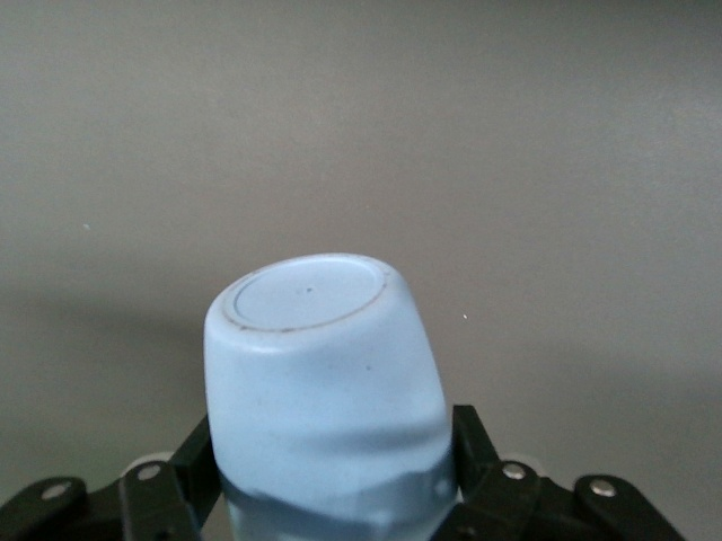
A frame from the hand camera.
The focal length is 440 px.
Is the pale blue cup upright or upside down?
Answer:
The cup is upside down.
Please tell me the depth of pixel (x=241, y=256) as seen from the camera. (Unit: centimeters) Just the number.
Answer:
45.3
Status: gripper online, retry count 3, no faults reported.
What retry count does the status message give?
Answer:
The retry count is 3.
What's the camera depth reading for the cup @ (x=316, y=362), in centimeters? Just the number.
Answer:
10.9
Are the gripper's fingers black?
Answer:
Yes, the gripper's fingers are black.
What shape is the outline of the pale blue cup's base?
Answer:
The base of the cup is round.
